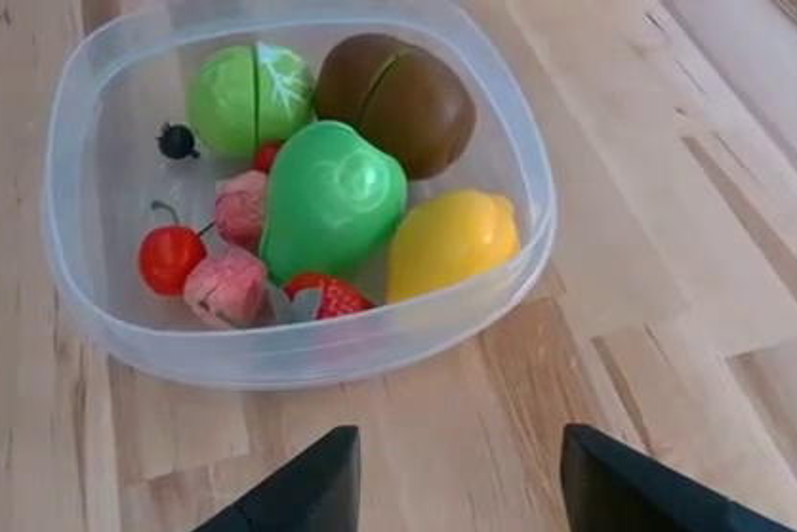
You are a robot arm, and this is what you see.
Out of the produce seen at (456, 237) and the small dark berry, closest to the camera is the produce.
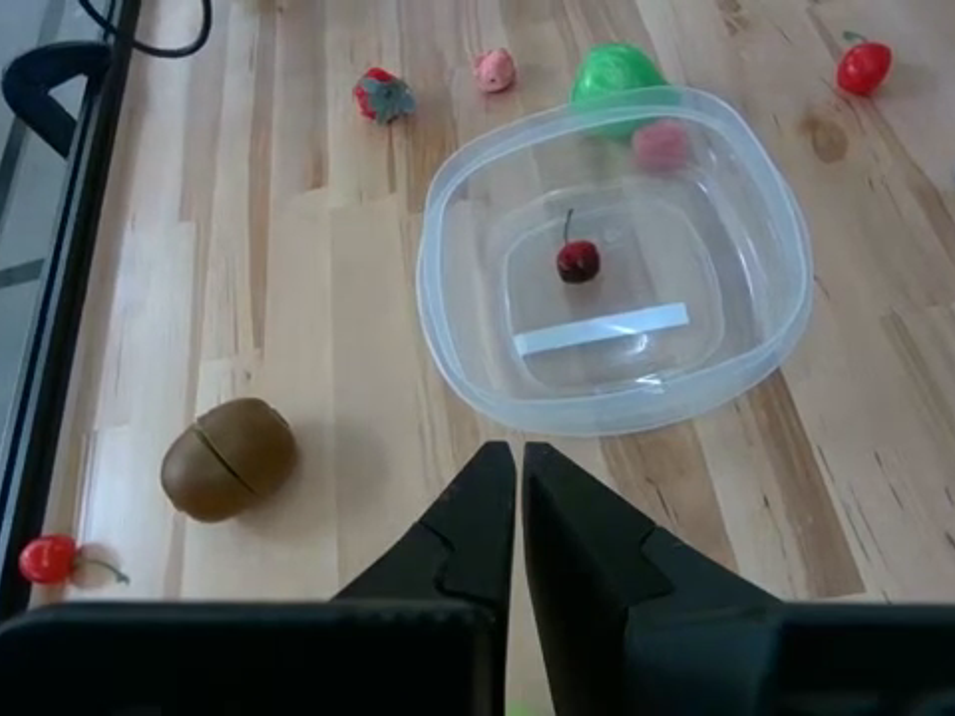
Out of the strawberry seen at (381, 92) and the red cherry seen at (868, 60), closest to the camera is the red cherry.
